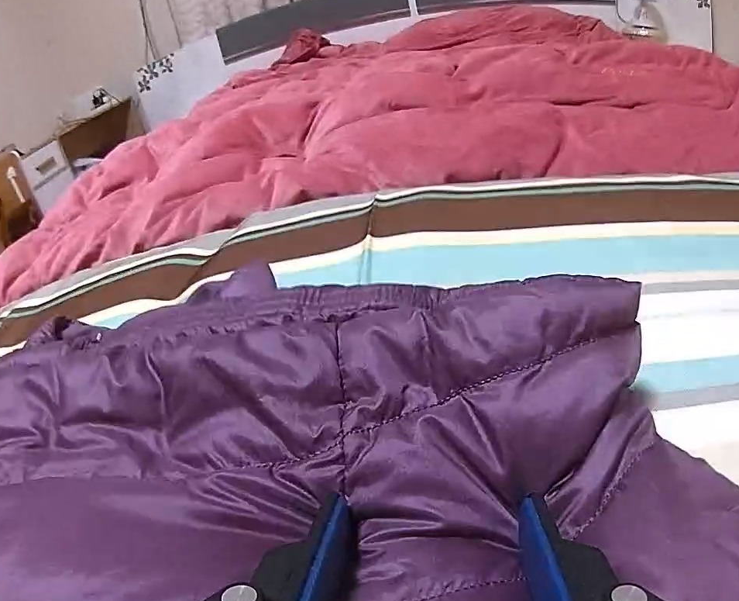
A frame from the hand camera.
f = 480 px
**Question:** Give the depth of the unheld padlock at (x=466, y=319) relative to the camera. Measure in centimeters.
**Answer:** No unheld padlock in view, so I can't say.

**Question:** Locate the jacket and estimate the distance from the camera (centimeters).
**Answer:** (x=127, y=432), 14.9 centimeters

